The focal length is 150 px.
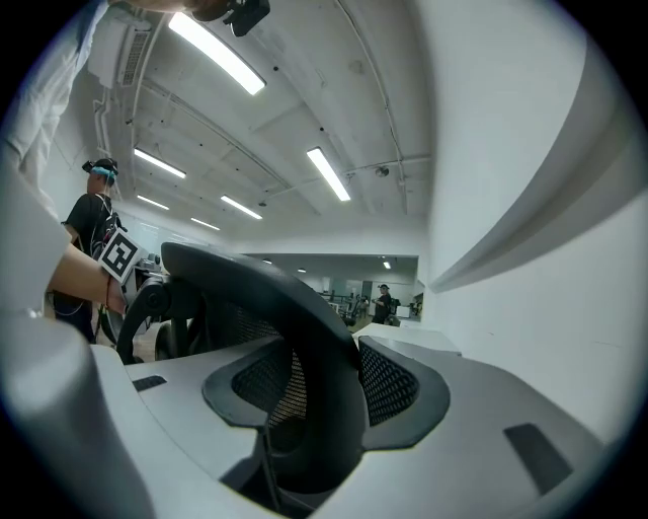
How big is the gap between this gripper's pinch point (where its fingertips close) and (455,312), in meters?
1.960

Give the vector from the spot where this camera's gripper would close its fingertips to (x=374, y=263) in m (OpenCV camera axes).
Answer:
(2.307, 0.083, 6.994)

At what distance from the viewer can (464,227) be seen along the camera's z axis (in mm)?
878

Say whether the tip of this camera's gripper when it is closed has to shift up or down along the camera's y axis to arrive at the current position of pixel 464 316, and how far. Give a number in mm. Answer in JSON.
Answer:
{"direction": "down", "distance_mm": 465}

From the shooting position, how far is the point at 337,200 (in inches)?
149.70

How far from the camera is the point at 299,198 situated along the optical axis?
4035mm

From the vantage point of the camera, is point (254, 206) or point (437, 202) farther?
point (254, 206)

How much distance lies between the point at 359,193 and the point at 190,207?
6775mm

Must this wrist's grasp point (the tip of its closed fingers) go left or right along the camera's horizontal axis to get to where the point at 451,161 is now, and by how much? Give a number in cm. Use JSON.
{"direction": "right", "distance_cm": 109.2}

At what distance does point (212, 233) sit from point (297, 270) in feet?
14.089

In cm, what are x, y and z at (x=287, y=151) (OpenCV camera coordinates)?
(-72.7, -204.5, 249.5)

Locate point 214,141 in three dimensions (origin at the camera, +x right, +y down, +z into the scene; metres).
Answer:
(-2.377, -2.533, 2.351)

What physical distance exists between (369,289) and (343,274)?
1.362m

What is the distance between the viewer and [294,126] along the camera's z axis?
1.956 m

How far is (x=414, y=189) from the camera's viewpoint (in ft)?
8.120

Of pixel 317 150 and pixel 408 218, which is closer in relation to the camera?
pixel 317 150

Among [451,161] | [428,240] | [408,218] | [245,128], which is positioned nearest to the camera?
[451,161]

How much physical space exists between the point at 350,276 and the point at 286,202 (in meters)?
4.339

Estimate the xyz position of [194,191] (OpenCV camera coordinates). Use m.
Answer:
(-4.738, -2.506, 4.291)

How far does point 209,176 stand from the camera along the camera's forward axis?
139.70 inches

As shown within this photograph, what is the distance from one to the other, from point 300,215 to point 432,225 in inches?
159.14

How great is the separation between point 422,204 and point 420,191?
447 mm

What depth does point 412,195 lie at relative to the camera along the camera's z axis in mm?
2646

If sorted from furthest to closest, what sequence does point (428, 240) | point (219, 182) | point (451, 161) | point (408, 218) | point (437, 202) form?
point (219, 182)
point (408, 218)
point (428, 240)
point (437, 202)
point (451, 161)

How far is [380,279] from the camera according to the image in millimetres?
6829

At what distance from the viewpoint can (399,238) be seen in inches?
131.37

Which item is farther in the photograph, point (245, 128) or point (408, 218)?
point (408, 218)
